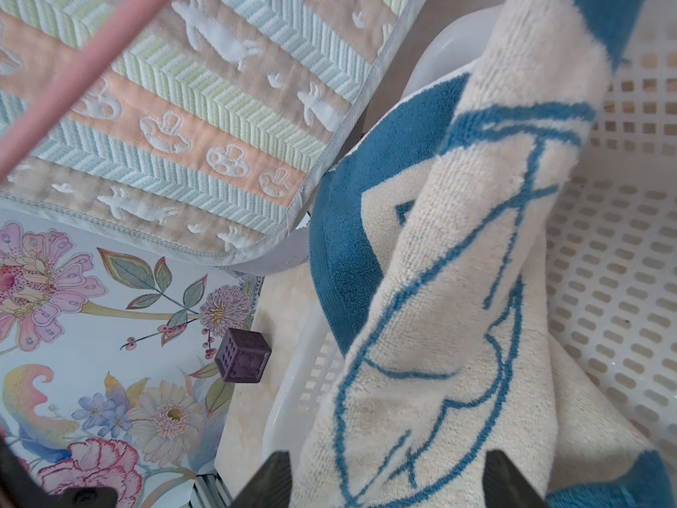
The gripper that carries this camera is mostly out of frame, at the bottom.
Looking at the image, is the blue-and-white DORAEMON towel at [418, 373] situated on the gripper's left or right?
The blue-and-white DORAEMON towel at [418, 373]? right.

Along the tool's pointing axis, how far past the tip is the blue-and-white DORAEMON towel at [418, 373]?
43 mm in the pointing direction.

